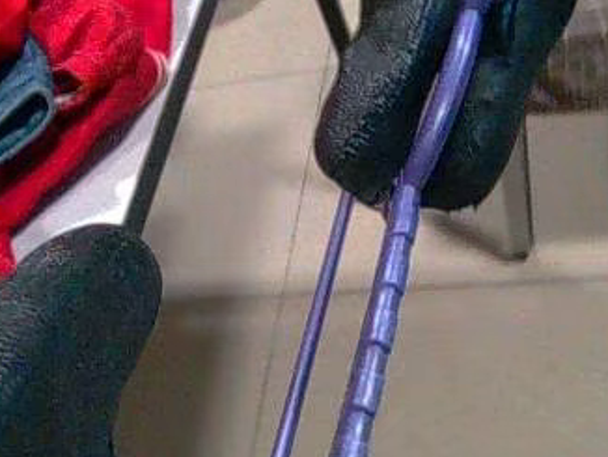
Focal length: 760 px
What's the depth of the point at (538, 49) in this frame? About 0.13 m
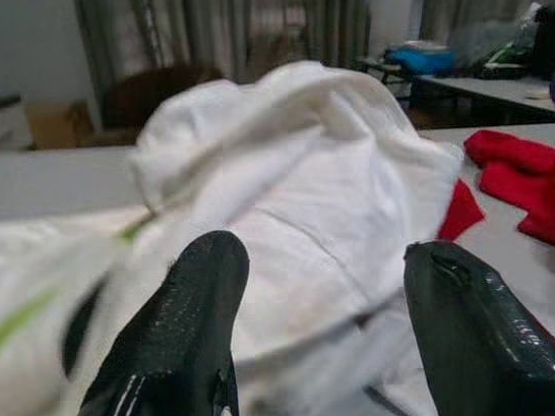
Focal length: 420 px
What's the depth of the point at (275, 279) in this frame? About 0.16 m
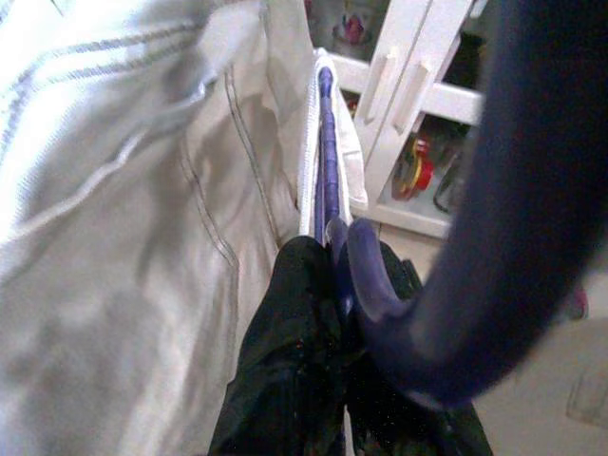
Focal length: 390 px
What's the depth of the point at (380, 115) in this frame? About 0.75 m
